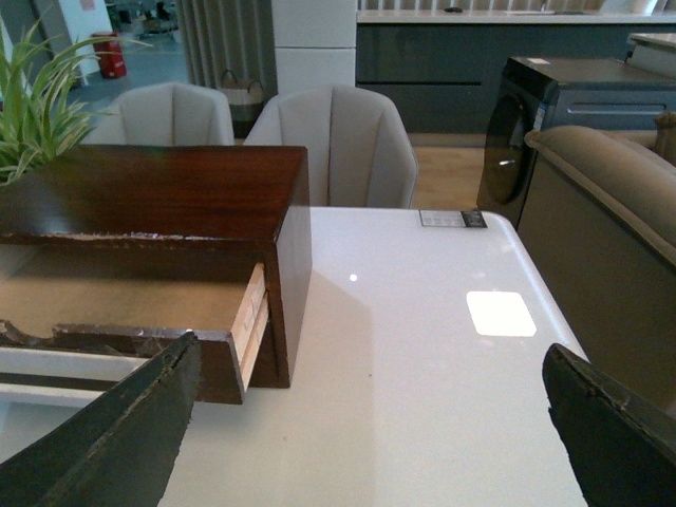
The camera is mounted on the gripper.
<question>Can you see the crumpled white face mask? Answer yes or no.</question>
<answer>No.</answer>
